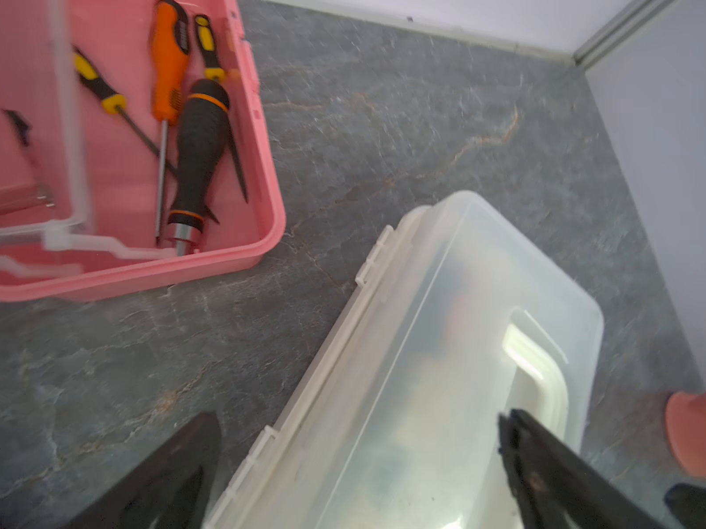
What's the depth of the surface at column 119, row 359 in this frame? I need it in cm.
20.9cm
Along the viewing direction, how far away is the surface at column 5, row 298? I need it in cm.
14.4cm
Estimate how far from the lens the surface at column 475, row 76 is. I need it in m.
0.423m
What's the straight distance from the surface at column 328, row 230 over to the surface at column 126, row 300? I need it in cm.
16.7cm
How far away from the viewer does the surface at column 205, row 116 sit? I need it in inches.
9.2in
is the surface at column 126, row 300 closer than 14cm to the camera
nope
